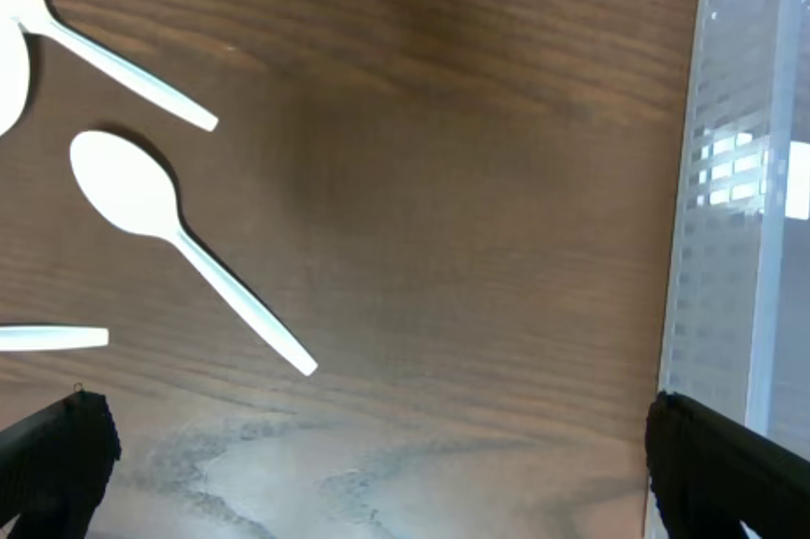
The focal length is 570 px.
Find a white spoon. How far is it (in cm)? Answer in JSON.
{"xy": [125, 181], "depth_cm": 29.7}
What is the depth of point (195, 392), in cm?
29.4
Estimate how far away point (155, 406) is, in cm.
29.1
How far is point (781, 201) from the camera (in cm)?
23.4
